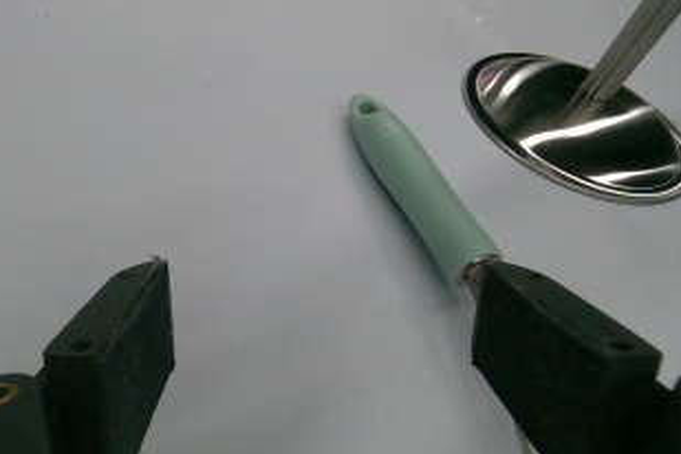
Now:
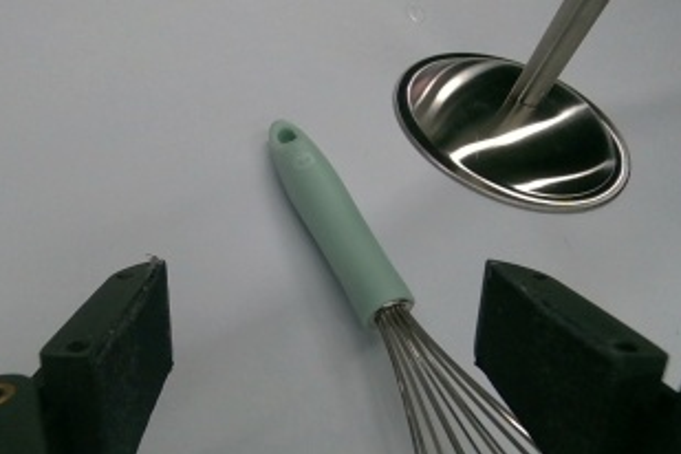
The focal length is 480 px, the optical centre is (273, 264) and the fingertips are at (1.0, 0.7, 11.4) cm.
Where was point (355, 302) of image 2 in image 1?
[440, 258]
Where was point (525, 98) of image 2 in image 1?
[595, 93]
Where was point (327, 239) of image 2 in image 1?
[411, 199]
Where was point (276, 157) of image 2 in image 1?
[357, 127]
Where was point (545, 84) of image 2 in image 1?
[615, 82]
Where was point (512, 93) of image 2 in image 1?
[582, 88]
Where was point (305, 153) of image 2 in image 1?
[389, 122]
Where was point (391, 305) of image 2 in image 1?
[479, 260]
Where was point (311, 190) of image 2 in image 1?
[396, 155]
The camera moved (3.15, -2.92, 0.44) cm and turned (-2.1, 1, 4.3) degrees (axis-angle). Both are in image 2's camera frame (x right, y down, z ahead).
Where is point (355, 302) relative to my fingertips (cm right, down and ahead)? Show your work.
Same point in image 1: (440, 258)
Lens distortion: small
Corrected for the turn = (440, 258) rotated by (2.1, -1, -4.3) degrees = (429, 228)
Shift in x = 429 - 355 = 74 px
Pixels from centre = 429 - 273 = 156 px
Depth = (focal length × move right - pixels from centre × move ahead) / shift = (480 × 3.15 - 156 × 0.44) / 74 = (1512 - 68.64) / 74 = 1443.36 / 74 = 19.5 cm
Right of the camera = (x - centre x) × depth / focal length = (355 - 273) × 19.5 / 480 = 3.3 cm
Down from the camera = (y - centre y) × depth / focal length = (302 - 264) × 19.5 / 480 = 1.5 cm
From the fingertips = (right, down, depth) - fingertips = (3.3, 1.5, 19.5) - (1.0, 0.7, 11.4) = (2.3, 0.8, 8.1) cm
If I closed now, would that point be between the fingertips? no
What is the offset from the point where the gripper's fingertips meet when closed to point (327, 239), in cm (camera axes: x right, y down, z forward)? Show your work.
Same point in image 1: (411, 199)
Lens distortion: small
Corrected for the turn = (411, 199) rotated by (2.1, -1, -4.3) degrees = (397, 171)
Shift in x = 397 - 327 = 70 px
Pixels from centre = 397 - 273 = 124 px
Depth = (focal length × move right - pixels from centre × move ahead) / shift = (480 × 3.15 - 124 × 0.44) / 70 = (1512 - 54.56) / 70 = 1457.44 / 70 = 20.8 cm
Right of the camera = (x - centre x) × depth / focal length = (327 - 273) × 20.8 / 480 = 2.3 cm
Down from the camera = (y - centre y) × depth / focal length = (239 - 264) × 20.8 / 480 = -1.1 cm
From the fingertips = (right, down, depth) - fingertips = (2.3, -1.1, 20.8) - (1.0, 0.7, 11.4) = (1.3, -1.8, 9.4) cm
If I closed now, would that point be between the fingertips? no
